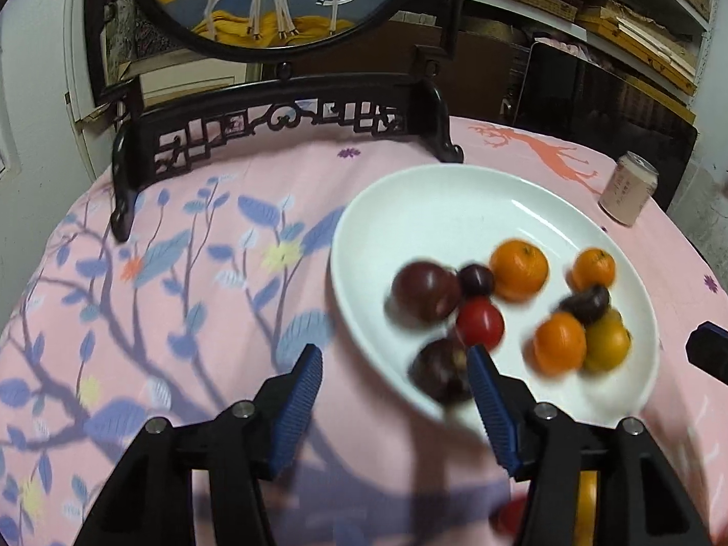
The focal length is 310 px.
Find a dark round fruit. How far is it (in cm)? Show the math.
Position in the image: (425, 291)
Edge pixels: (396, 275), (454, 308)
Span in the image = √((454 − 396)² + (308 − 275)²) = 67 px
Real span ≈ 3.8 cm
Depth = focal length × real span ÷ span in the image = 310 × 3.8 ÷ 67 = 17.6 cm
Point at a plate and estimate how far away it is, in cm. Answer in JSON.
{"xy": [442, 213], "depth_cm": 27.0}
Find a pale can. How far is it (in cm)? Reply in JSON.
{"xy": [632, 183], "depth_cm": 30.7}
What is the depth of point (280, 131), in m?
0.360
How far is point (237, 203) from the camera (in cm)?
25.1
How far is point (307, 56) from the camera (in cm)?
25.7
